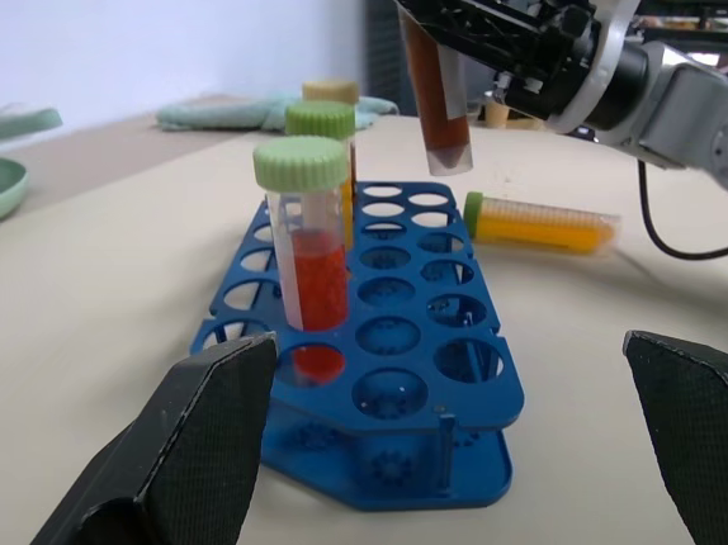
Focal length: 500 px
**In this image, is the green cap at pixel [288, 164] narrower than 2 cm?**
No

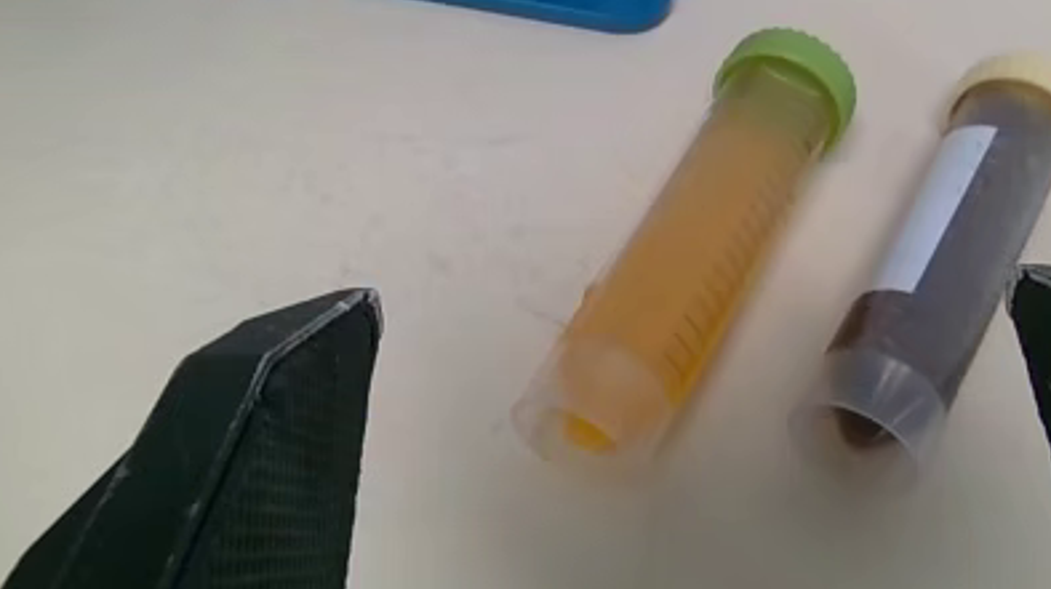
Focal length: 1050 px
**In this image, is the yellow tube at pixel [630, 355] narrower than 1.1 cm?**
No

